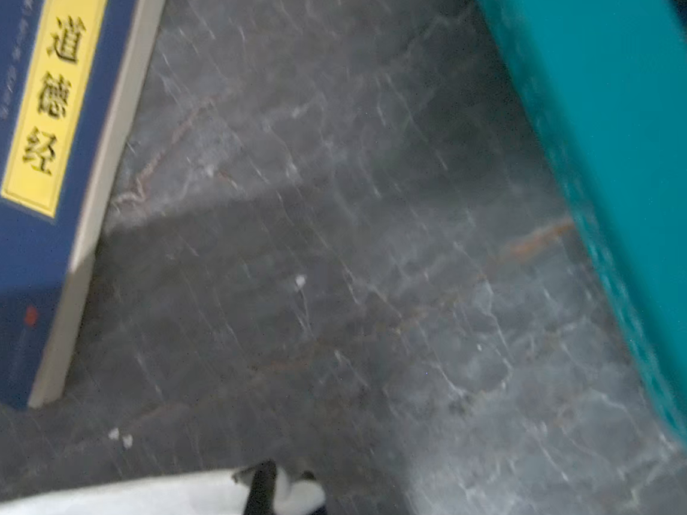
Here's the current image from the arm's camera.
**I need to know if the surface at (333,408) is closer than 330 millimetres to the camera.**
yes

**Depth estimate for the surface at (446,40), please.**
Around 161 millimetres.

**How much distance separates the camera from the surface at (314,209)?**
It's about 165 millimetres away.

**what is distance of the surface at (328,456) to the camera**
169 millimetres, roughly.

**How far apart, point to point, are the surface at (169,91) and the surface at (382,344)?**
About 135 millimetres apart.

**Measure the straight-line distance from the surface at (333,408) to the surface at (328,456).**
Straight line: 19 millimetres.

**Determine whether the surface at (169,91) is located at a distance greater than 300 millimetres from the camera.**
no

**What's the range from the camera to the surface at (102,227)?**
Estimated at 169 millimetres.

